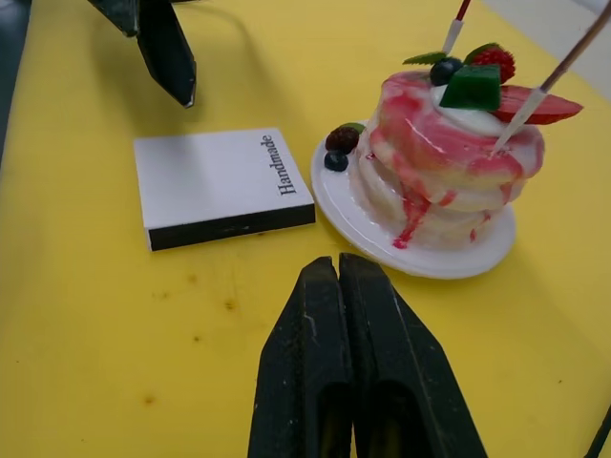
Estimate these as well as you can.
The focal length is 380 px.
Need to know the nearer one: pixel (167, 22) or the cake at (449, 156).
cake at (449, 156)
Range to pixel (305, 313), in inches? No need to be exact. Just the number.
3
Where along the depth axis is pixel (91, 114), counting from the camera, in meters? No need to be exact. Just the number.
0.23
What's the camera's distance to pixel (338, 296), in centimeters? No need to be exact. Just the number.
8
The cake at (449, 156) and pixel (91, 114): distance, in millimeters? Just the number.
216
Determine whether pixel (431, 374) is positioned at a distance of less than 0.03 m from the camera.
No
